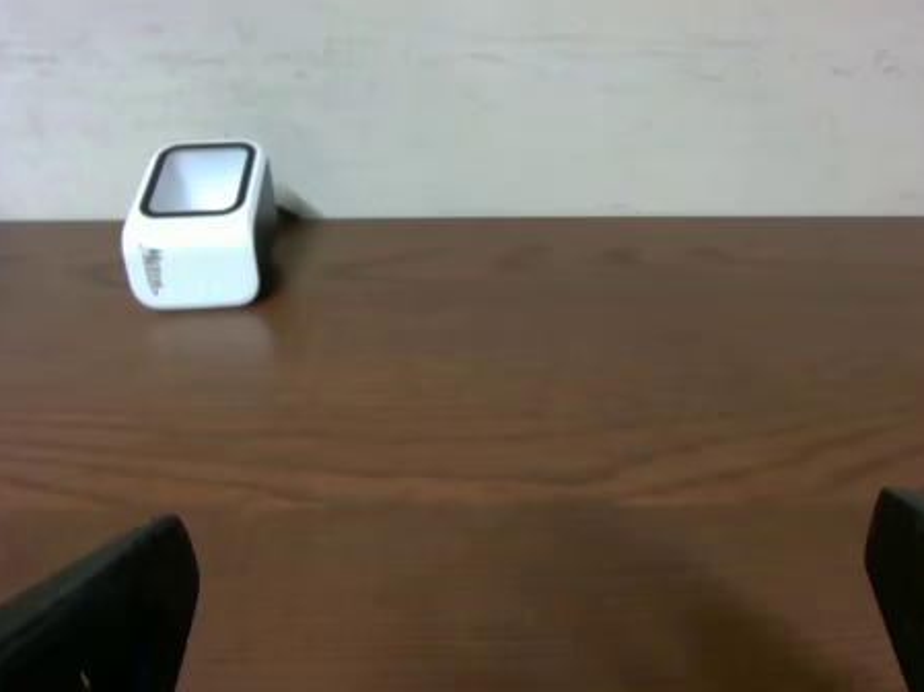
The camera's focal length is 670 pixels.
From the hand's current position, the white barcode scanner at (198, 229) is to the left.
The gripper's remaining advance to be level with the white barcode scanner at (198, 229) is 36.4 centimeters.
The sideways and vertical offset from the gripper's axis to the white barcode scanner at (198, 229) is 21.8 centimeters to the left and 6.2 centimeters down.
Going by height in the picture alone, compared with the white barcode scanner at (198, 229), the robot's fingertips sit lower.
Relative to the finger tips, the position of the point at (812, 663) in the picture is lower.
